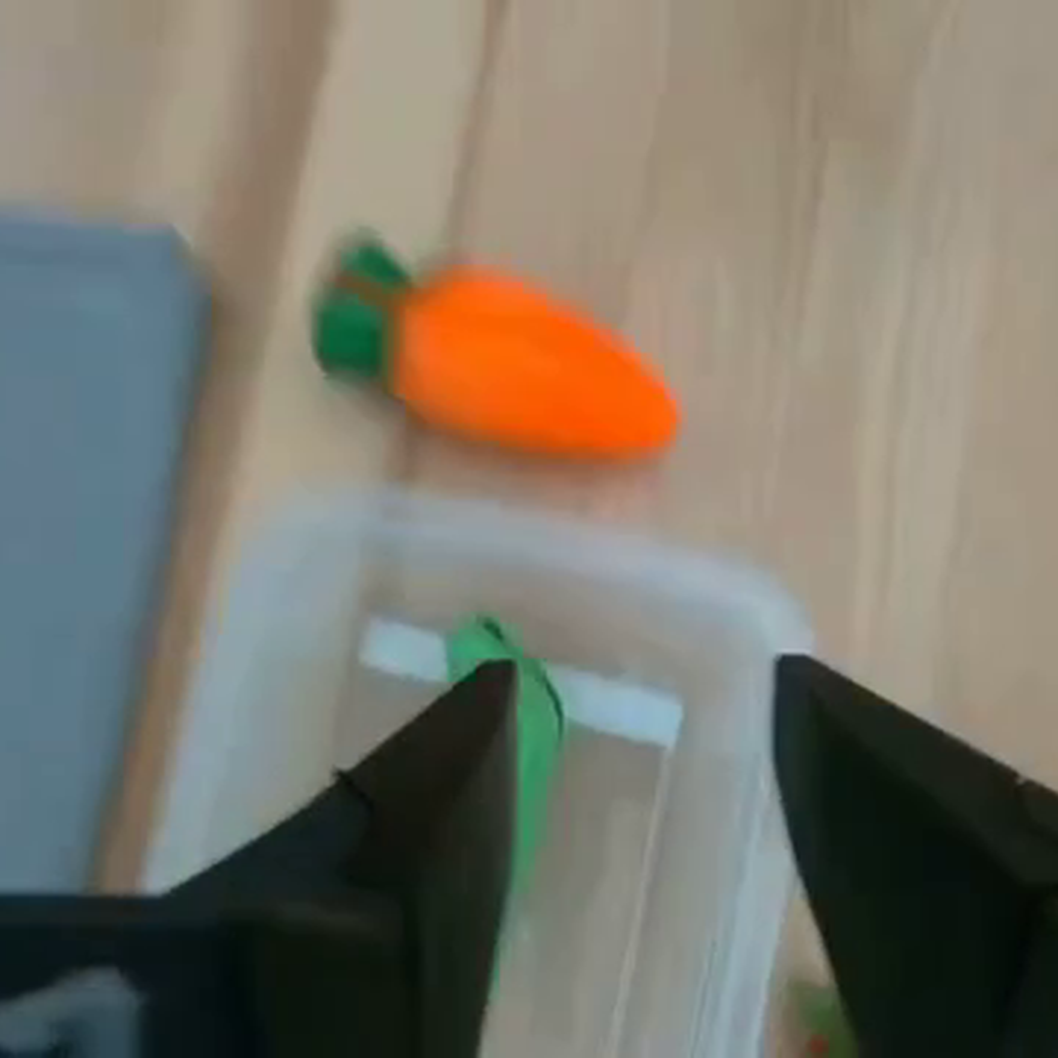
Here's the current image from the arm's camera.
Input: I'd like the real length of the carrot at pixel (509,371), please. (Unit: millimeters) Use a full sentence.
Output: The longest side of the carrot at pixel (509,371) is approximately 90 millimeters.
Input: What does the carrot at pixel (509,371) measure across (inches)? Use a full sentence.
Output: Measured across, the carrot at pixel (509,371) comes to 1.5 inches.
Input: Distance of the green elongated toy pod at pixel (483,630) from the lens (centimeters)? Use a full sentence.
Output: The camera sees the green elongated toy pod at pixel (483,630) at a depth of 23.1 centimeters.
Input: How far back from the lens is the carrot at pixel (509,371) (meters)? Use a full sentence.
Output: The camera sees the carrot at pixel (509,371) at a depth of 0.220 meters.
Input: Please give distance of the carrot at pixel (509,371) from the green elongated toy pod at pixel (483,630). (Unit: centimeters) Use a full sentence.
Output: The vector from the carrot at pixel (509,371) to the green elongated toy pod at pixel (483,630) has a length of 6.2 centimeters.
